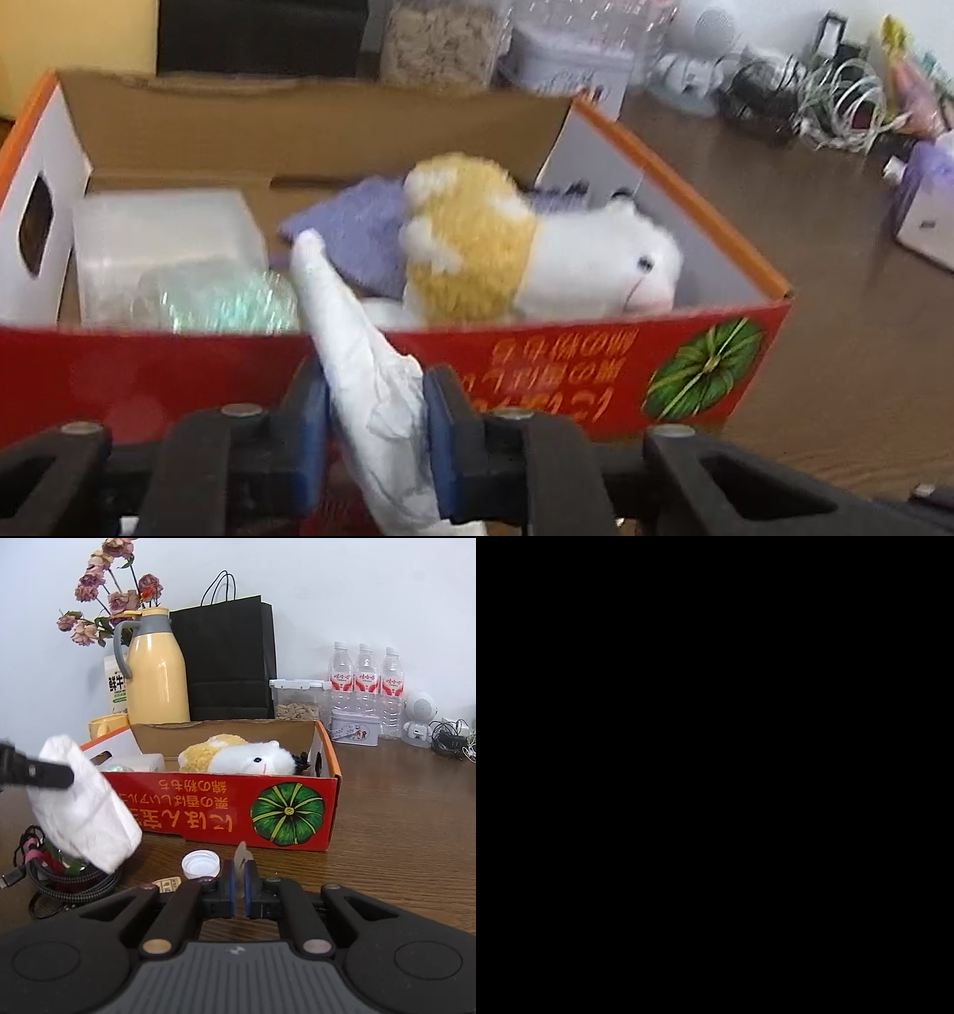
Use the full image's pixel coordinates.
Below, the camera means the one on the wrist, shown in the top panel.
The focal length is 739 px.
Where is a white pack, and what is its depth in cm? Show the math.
Position in the image: (379, 408)
Opposite edges: (341, 429), (424, 396)
Apparent size = √((424 - 341)² + (429 - 396)²) = 89 px
Physical size ≈ 1.7 cm
Depth = focal length × physical size / apparent size = 739 × 1.7 / 89 = 14.1 cm
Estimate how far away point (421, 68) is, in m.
0.619
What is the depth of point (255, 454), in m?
0.098
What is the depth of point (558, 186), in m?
0.469
